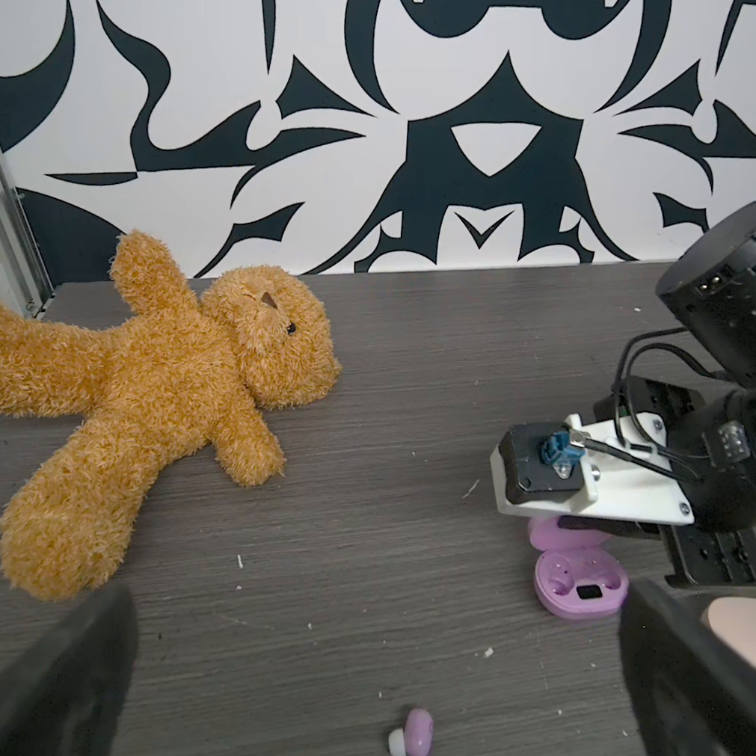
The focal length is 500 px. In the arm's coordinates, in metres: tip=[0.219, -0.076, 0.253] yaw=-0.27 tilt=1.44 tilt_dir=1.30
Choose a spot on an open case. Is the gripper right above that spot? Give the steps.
Open case: at (579, 587)
Spot straight below the gripper: below the image
Gap right in the image ≈ 0.145 m
Gap up in the image ≈ 0.131 m
Image right, in the arm's axes = (cos(yaw), sin(yaw)) = (cos(-0.27), sin(-0.27)) = (0.964, -0.267)
Image up, in the arm's axes = (-sin(yaw), cos(yaw)) = (0.267, 0.964)
Move = gap right * image right + gap up * image up = 0.145 * (0.964, -0.267) + 0.131 * (0.267, 0.964) = (0.175, 0.088) m
Target = tip + move = (0.219, -0.076) + (0.175, 0.088) = (0.394, 0.012) m
Length of the move = sqrt(0.175^2 + 0.088^2) = 0.196 m
Lined up (within 0.02 m)? 0.196 >= 0.02, so no
